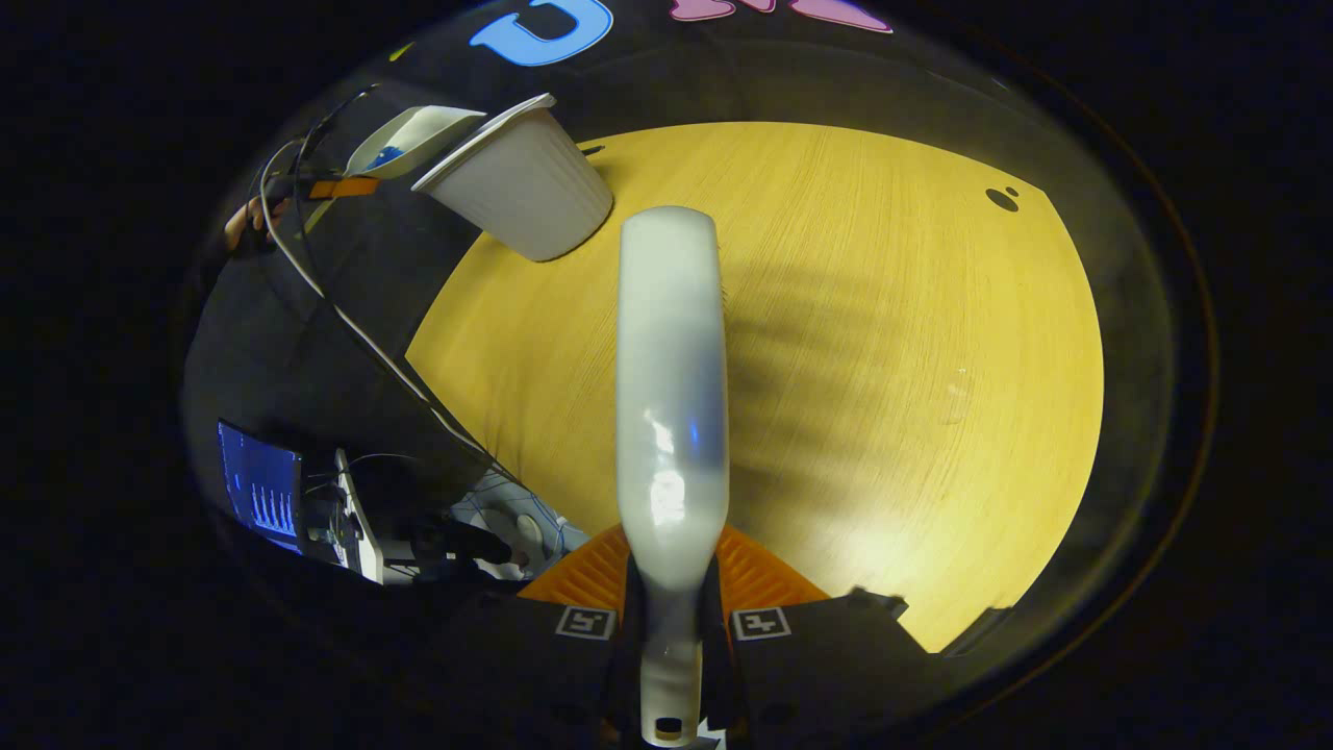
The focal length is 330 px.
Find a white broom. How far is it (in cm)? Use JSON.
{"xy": [673, 365], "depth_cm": 9.9}
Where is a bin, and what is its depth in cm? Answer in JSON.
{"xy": [521, 181], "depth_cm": 28.0}
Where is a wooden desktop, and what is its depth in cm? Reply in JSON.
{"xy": [884, 345], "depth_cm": 23.6}
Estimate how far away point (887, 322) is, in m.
0.239
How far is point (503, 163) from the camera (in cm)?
23.9
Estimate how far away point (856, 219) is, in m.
0.273
